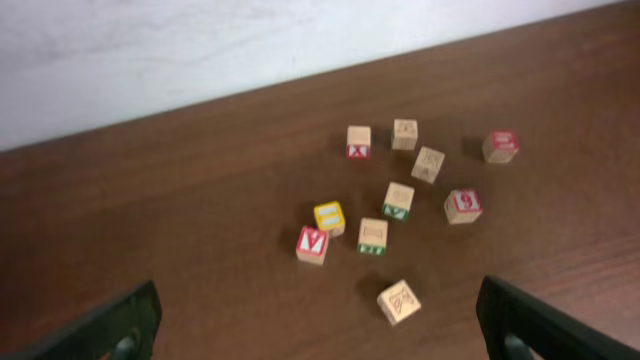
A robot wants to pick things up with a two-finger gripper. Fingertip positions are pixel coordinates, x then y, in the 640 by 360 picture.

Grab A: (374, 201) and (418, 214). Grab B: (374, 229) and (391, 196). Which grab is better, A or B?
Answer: A

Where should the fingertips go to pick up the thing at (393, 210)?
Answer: [[376, 198], [416, 211]]

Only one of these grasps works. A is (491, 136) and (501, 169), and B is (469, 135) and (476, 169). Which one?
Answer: A

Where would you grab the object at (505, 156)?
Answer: [[473, 150], [520, 152]]

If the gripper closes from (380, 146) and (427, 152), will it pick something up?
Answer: No

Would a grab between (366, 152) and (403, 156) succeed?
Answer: No

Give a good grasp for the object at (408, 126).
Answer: [[384, 138], [420, 141]]

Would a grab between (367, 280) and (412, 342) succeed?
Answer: Yes

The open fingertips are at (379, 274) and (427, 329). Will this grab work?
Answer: Yes

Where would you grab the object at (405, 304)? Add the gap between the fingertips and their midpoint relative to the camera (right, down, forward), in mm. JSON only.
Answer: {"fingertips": [[375, 318], [416, 292]], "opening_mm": 53, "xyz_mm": [81, 133, 346]}

